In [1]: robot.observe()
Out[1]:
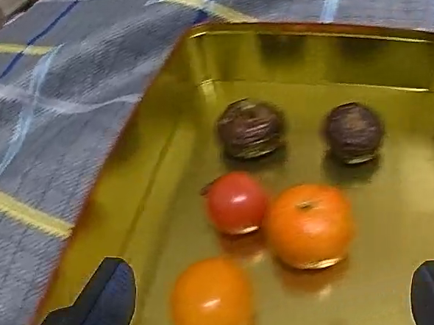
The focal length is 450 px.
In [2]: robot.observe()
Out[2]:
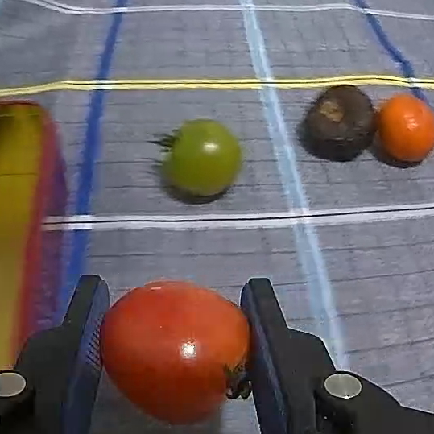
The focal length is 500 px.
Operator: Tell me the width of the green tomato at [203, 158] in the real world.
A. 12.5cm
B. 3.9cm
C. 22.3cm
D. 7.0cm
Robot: B
